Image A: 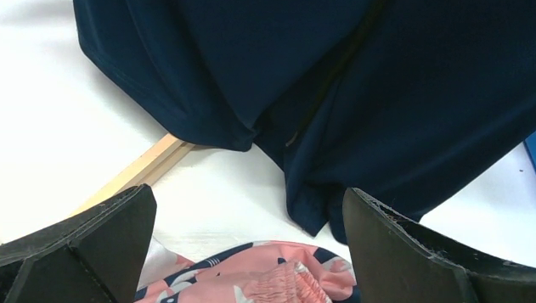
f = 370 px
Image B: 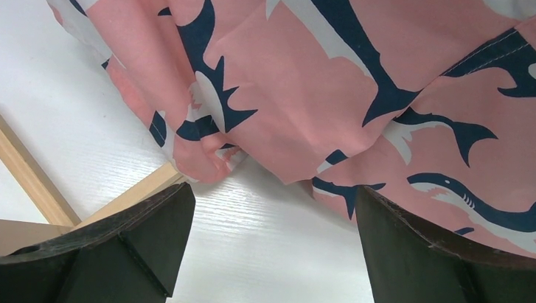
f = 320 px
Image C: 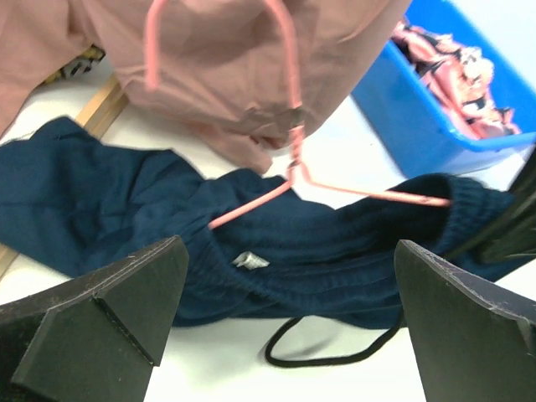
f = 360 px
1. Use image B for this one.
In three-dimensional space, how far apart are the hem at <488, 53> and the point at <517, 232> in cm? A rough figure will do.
15 cm
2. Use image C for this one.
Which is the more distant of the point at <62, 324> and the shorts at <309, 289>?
the shorts at <309, 289>
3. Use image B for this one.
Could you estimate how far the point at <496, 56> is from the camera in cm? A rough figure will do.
13 cm
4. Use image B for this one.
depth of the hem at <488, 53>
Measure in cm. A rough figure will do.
13 cm
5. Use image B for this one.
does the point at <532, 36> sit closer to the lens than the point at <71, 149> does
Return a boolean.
true
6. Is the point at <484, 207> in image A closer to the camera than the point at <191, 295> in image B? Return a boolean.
false
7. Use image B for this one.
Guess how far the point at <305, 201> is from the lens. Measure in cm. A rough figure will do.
31 cm
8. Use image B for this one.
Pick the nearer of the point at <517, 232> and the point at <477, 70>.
the point at <477, 70>
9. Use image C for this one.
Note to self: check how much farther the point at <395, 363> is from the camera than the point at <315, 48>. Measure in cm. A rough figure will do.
7 cm
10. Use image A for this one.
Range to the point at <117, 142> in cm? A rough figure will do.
37 cm
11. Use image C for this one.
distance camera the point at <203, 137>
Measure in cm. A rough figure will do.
45 cm
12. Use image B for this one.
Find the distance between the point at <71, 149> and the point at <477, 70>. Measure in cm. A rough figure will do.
30 cm
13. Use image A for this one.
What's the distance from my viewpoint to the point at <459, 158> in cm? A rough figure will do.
28 cm
